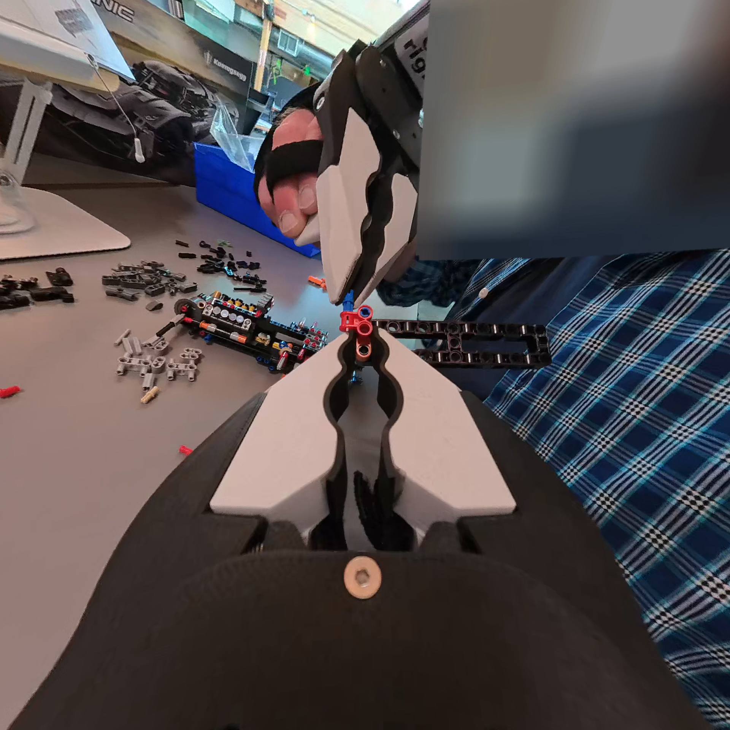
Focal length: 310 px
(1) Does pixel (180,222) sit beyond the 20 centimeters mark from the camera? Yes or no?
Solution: Yes
